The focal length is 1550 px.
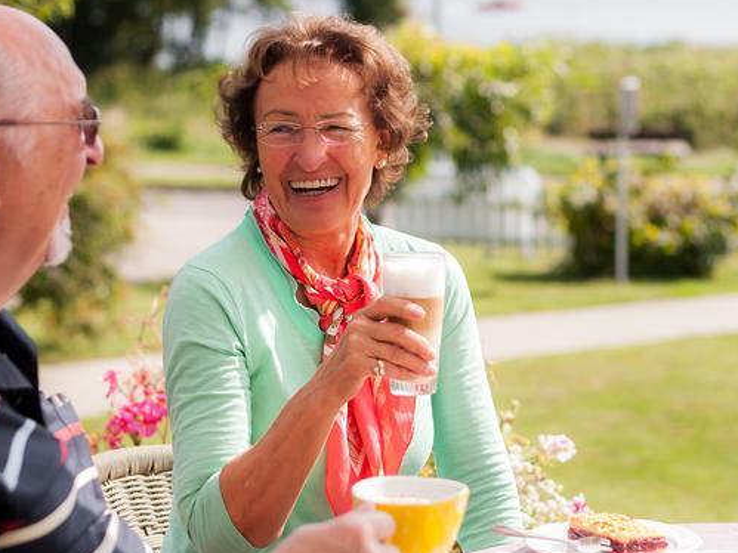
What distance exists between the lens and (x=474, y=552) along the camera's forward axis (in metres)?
2.67

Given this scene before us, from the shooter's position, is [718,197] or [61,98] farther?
[718,197]

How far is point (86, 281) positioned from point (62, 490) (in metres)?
8.90

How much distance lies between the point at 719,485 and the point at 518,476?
9.65 feet

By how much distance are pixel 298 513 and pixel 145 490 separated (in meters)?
0.68

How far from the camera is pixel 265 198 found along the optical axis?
10.00 ft

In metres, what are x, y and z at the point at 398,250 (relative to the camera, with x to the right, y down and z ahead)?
(0.06, -0.05, 3.17)

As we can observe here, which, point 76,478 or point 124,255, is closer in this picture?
point 76,478

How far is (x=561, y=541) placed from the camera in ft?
8.28

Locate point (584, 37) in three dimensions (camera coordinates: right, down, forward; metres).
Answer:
(7.27, -8.04, 52.09)

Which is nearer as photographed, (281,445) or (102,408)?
(281,445)

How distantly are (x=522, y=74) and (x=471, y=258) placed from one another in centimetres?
256

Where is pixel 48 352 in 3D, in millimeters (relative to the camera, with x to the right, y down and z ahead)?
(-2212, 530, 10886)

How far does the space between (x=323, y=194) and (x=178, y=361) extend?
1.41ft

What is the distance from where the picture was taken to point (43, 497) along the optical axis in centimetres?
176

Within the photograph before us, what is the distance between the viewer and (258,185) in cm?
322

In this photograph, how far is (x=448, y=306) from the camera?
307 centimetres

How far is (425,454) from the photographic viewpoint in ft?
9.71

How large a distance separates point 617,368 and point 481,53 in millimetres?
4874

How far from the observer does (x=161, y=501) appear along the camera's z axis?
3393 millimetres

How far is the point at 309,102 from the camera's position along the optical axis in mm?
2967

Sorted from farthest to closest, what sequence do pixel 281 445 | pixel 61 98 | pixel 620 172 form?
1. pixel 620 172
2. pixel 281 445
3. pixel 61 98

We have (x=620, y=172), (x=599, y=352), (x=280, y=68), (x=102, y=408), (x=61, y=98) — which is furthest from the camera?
(x=620, y=172)
